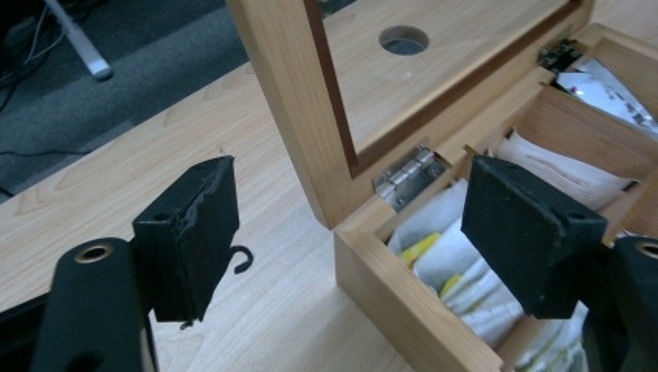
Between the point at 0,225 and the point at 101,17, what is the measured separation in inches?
69.75

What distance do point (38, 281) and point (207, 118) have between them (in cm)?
16.3

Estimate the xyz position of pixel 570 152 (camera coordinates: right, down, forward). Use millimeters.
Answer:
(142, -20, 196)

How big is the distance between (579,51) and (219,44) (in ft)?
4.825

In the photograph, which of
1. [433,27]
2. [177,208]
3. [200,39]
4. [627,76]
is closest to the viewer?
[177,208]

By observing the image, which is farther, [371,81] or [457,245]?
[371,81]

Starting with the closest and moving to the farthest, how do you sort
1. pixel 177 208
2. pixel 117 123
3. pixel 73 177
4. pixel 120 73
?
pixel 177 208
pixel 73 177
pixel 117 123
pixel 120 73

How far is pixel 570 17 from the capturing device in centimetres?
20.5

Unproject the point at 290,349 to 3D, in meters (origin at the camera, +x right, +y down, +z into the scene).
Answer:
(-0.021, 0.092, 0.190)

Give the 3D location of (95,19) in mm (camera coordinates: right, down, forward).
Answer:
(-1094, -784, 1565)

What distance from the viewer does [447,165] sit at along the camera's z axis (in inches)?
6.55

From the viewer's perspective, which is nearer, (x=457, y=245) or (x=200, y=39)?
(x=457, y=245)

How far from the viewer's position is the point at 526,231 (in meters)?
0.066

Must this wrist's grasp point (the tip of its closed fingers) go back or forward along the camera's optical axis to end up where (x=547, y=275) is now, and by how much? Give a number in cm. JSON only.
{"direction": "back", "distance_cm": 5.0}

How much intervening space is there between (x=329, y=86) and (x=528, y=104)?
139 mm

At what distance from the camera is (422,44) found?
33.5cm

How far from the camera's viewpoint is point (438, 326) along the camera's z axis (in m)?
0.125

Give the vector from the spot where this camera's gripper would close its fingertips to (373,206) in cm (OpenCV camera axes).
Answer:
(1.0, 0.7, 4.1)

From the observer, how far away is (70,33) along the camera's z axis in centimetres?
141.8

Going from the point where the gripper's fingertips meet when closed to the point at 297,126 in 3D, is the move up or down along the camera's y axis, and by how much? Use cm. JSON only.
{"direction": "up", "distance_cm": 2.2}

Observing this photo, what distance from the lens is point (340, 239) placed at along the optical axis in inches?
5.79

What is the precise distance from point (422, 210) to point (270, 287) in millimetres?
105

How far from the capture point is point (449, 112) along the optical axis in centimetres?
16.8

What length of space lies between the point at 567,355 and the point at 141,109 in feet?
4.590

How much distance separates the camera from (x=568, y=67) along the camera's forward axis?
20.7 centimetres

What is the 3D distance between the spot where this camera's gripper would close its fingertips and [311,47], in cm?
4.8

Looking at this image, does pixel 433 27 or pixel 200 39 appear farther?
pixel 200 39
